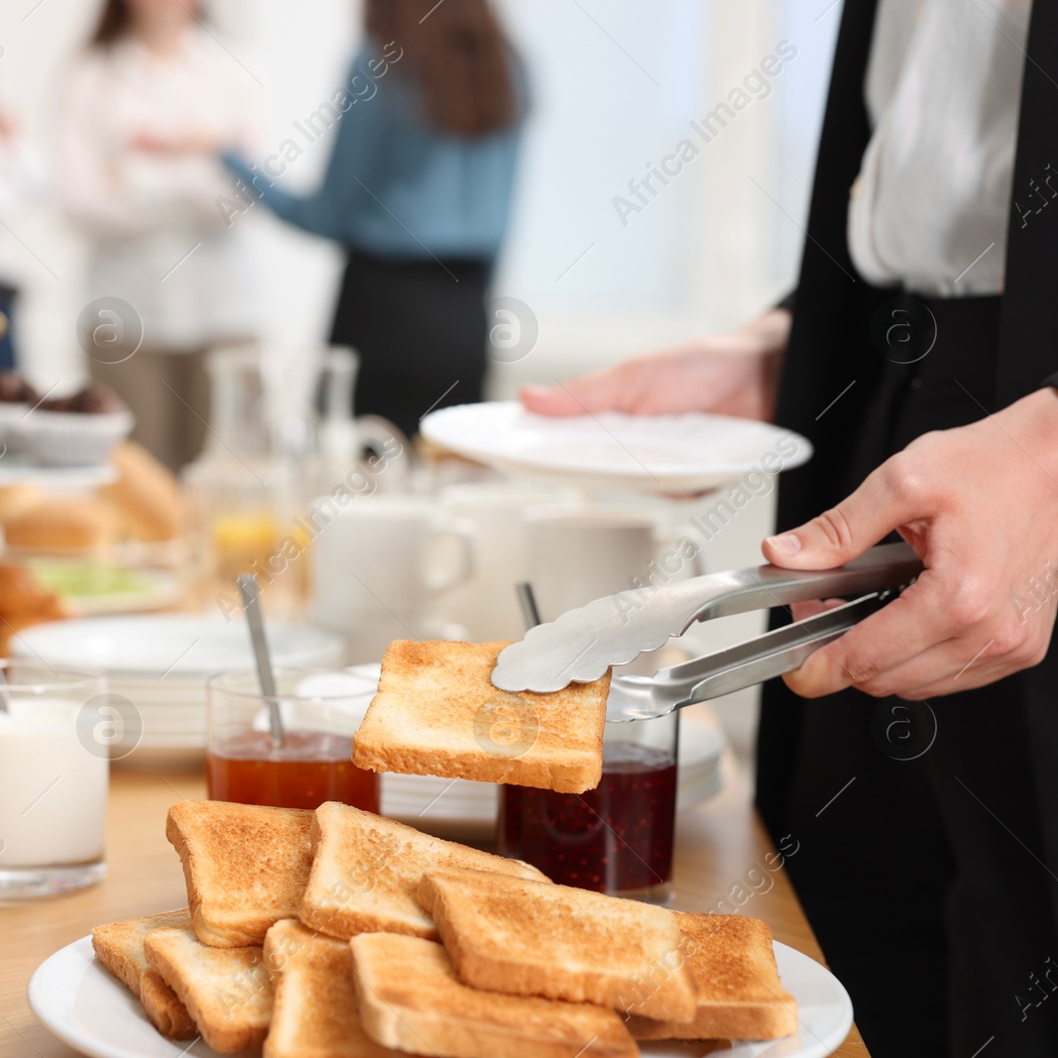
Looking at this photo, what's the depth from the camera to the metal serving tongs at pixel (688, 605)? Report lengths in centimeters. 84.6 centimeters.
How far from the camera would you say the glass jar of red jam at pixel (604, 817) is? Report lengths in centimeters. 92.8 centimeters.
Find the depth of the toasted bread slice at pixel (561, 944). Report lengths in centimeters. 76.4 centimeters.
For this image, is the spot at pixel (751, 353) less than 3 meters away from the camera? Yes.
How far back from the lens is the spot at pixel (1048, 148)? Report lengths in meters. 1.006 meters.
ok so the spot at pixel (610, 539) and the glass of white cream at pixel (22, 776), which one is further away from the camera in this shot The spot at pixel (610, 539).
